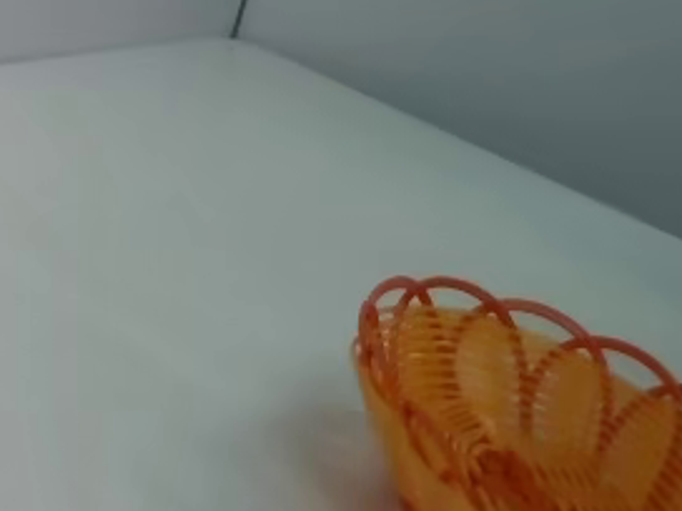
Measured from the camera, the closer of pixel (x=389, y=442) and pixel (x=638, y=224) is pixel (x=389, y=442).
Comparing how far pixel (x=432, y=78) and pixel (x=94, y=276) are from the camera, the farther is pixel (x=432, y=78).
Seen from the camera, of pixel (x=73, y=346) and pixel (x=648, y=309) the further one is pixel (x=648, y=309).
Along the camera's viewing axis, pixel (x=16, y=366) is 45.0 centimeters out.
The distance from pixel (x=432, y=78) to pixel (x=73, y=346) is 46.0 centimeters.
